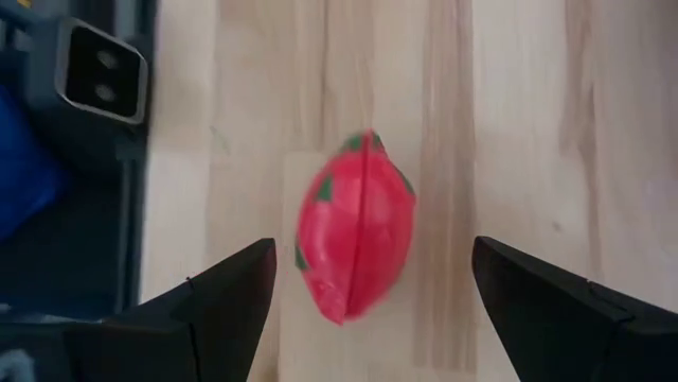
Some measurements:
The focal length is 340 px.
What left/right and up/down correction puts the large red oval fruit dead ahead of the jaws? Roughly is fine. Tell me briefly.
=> Approximately 6 millimeters left and 2 millimeters up.
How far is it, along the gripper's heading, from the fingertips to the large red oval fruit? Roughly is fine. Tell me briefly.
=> 11 millimeters.
